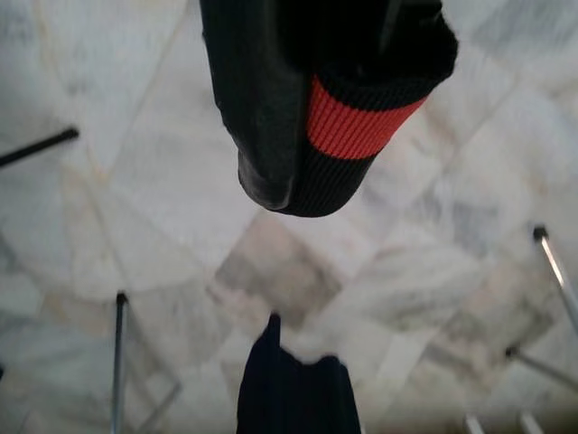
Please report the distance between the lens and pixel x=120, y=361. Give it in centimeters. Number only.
87.2
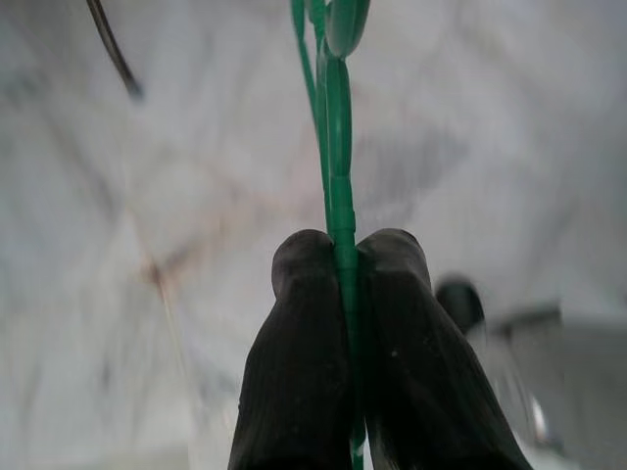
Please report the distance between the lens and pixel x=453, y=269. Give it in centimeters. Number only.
59.1
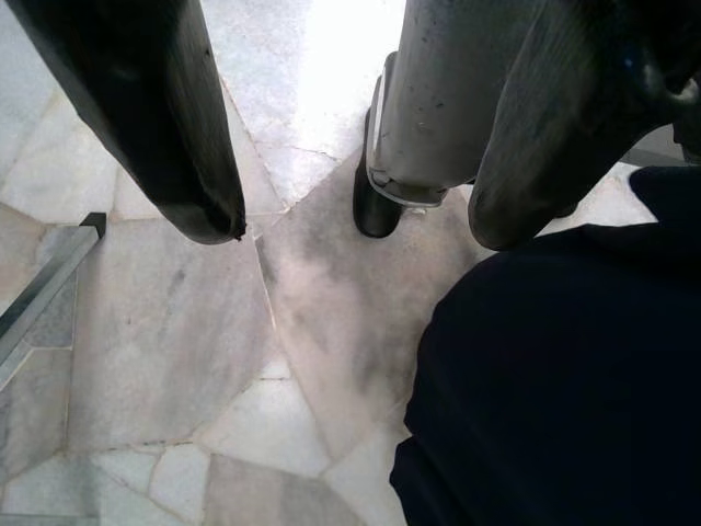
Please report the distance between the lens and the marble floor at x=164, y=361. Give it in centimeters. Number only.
60.8
